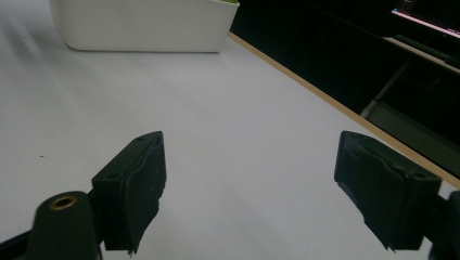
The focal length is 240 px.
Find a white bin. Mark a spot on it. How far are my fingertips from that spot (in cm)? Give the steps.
Where the fingertips would meet: pixel (248, 143), depth ≈ 11.2 cm
White bin: pixel (125, 25), depth ≈ 31.9 cm
Forward = object depth - fingertip depth = 31.9 - 11.2 = 20.7 cm
Right of the fingertips ≈ -15.0 cm
Down from the fingertips ≈ -14.9 cm
Total distance = sqrt(forward^2 + right^2 + down^2) = sqrt(20.7^2 + (-15.0)^2 + (-14.9)^2) = 29.6 cm
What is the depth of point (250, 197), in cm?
21.4
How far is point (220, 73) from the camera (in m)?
0.399
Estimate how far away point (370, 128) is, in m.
0.464
